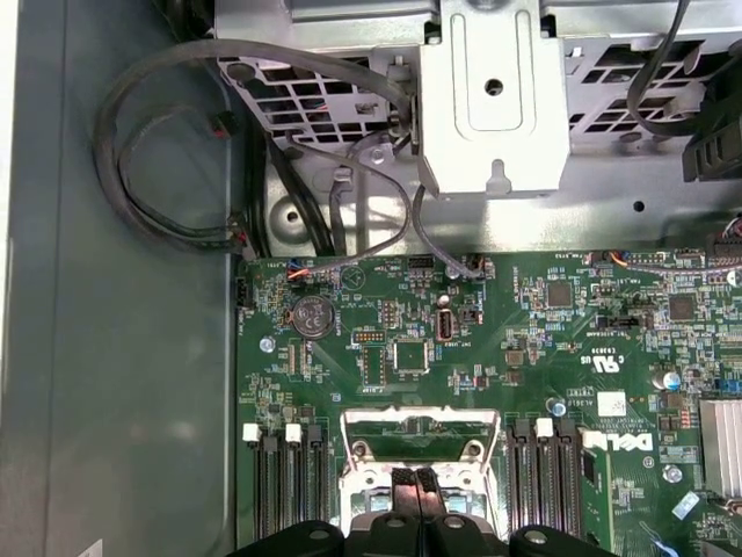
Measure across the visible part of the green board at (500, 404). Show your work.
Real span ≈ 22.4 cm
Opposite edges: (238, 404), (697, 404)
Apparent span = 697 − 238 = 459 px
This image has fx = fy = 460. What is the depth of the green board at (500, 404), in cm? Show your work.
Distance from the camera = focal length × real span / apparent span = 460 × 22.4 / 459 = 22.4 cm
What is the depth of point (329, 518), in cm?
22.2
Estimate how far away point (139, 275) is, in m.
0.15
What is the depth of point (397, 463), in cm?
21.1
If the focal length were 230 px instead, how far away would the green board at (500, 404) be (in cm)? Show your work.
Distance from the camera = focal length × real span / apparent span = 230 × 22.4 / 459 = 11.2 cm
